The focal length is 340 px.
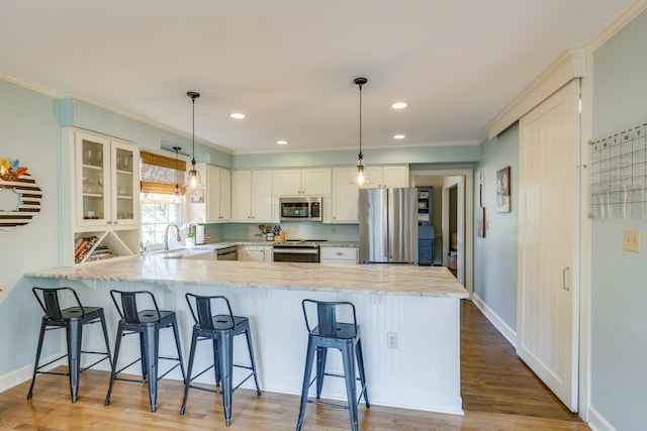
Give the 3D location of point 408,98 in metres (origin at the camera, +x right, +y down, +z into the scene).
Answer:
(0.75, -1.03, 3.02)

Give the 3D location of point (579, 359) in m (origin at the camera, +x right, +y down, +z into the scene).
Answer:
(1.66, 0.94, 2.23)

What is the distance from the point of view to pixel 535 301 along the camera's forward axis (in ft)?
9.30

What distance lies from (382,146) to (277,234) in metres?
2.15

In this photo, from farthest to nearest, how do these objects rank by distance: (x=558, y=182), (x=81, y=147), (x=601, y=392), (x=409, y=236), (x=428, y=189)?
1. (x=428, y=189)
2. (x=409, y=236)
3. (x=81, y=147)
4. (x=558, y=182)
5. (x=601, y=392)

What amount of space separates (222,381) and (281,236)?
11.0 feet

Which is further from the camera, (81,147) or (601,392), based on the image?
(81,147)

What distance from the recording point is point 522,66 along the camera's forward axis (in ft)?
7.84

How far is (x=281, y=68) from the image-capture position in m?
2.40

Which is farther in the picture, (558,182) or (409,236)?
(409,236)

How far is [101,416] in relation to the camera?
2281mm

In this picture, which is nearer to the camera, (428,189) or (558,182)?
(558,182)

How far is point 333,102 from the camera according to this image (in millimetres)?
3109

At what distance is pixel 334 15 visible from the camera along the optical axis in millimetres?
1776

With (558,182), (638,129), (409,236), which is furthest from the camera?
(409,236)

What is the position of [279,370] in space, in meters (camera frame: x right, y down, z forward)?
(-0.33, 1.19, 2.62)

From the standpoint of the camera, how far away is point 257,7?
1.71 m

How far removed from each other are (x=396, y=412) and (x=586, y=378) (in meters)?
1.21

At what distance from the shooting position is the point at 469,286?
5230 millimetres

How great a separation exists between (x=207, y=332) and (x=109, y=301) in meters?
1.25

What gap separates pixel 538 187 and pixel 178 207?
439 centimetres

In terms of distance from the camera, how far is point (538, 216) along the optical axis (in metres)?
2.76

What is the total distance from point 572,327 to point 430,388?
1.02 metres
